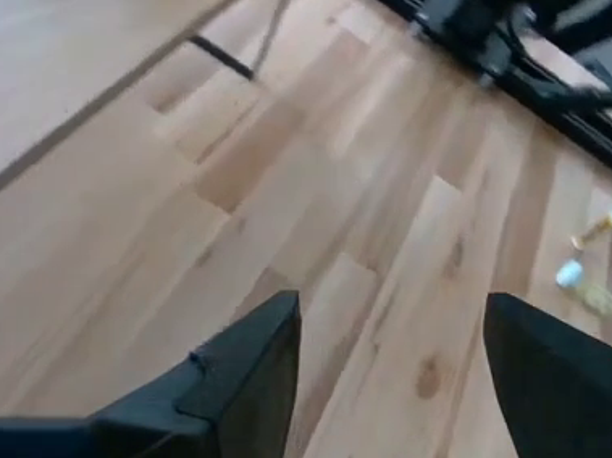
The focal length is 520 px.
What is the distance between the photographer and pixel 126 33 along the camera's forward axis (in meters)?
0.264

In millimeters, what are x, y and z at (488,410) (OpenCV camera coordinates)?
(144, 143, 400)

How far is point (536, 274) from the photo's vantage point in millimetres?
494

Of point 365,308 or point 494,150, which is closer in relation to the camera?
point 365,308

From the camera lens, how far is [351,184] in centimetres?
46.7

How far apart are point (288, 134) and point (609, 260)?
1.234 feet

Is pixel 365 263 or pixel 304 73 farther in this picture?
pixel 304 73

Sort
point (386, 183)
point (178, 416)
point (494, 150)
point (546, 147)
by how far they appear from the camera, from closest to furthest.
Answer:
point (178, 416) < point (386, 183) < point (494, 150) < point (546, 147)

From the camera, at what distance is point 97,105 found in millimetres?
245

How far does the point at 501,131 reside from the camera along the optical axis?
0.592m

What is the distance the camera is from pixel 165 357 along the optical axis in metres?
0.340

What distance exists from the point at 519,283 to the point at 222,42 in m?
0.361

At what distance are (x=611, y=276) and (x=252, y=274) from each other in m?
0.394

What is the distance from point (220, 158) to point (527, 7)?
40.4 centimetres

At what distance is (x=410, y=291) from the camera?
17.03 inches

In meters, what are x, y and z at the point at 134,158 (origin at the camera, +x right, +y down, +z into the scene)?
(-0.127, -0.053, 0.405)

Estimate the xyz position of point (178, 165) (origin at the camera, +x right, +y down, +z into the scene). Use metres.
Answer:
(-0.097, -0.049, 0.415)

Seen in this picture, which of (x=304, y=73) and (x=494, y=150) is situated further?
(x=494, y=150)

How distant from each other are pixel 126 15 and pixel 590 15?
497 millimetres

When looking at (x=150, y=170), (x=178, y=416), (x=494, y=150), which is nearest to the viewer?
(x=178, y=416)

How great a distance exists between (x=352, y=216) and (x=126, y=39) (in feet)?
0.792

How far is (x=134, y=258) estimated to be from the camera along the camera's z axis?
366mm

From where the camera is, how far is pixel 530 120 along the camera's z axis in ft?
2.056
